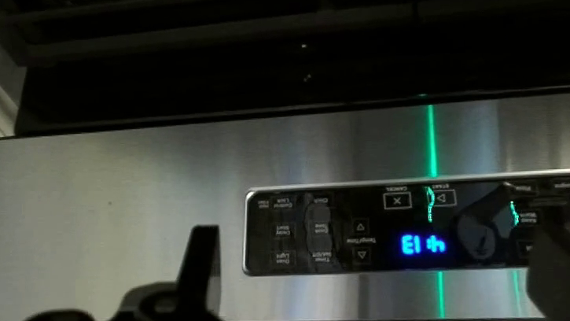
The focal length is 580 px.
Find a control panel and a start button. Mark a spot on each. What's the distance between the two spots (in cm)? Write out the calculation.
Control panel: pixel (338, 236), depth ≈ 41.5 cm
Start button: pixel (443, 197), depth ≈ 40.9 cm
Offset across the image ≈ 7.9 cm
Depth offset = 41.5 - 40.9 = 0.6 cm
Straight-line distance = √(offset across the image² + depth offset²) = √(7.9² + 0.6²) = 7.9 cm
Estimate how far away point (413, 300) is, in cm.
39.0
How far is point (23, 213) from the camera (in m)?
0.471
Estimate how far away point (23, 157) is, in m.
0.490
